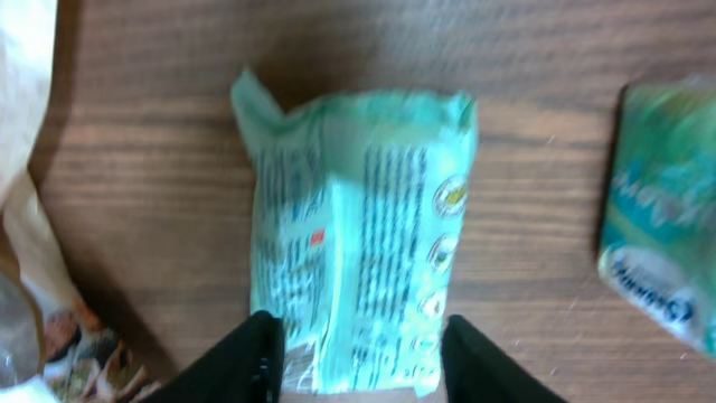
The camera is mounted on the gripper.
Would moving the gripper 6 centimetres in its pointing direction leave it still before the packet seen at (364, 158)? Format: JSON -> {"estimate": false}
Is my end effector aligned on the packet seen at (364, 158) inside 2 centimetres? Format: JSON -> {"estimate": false}
